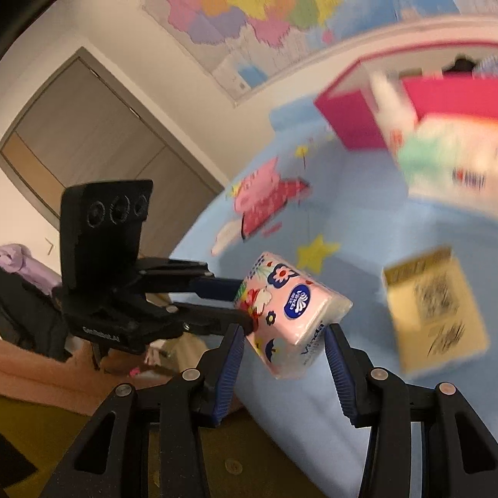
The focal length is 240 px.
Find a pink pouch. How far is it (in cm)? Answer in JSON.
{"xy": [290, 308], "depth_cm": 12.3}
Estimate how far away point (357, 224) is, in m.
0.222
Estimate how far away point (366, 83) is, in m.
0.161
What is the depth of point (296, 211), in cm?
29.7
